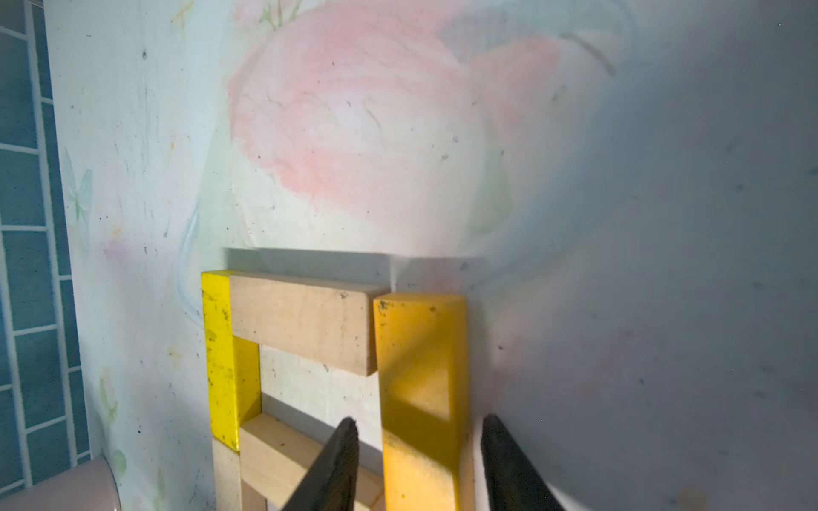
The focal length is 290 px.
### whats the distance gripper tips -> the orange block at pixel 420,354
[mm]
26

